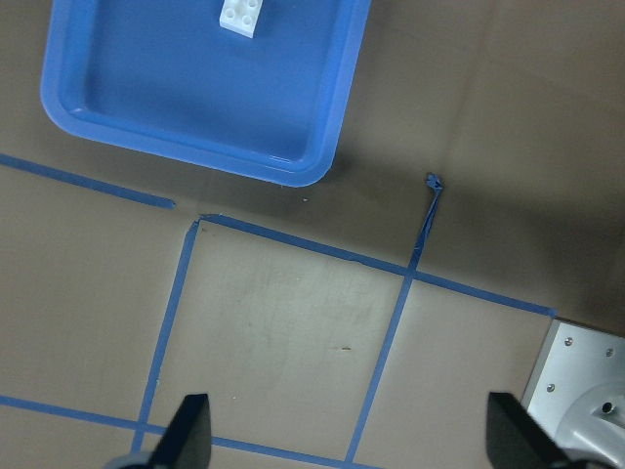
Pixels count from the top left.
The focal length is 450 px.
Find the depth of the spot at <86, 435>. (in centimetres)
The camera is 48.1 centimetres from the spot at <86, 435>.
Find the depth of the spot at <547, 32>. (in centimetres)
The camera is 48.2 centimetres from the spot at <547, 32>.
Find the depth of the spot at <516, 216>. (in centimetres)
The camera is 51.3 centimetres from the spot at <516, 216>.
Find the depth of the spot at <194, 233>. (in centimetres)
The camera is 46.3 centimetres from the spot at <194, 233>.
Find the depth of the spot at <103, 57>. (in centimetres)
The camera is 42.2 centimetres from the spot at <103, 57>.
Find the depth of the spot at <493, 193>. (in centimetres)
The camera is 50.4 centimetres from the spot at <493, 193>.
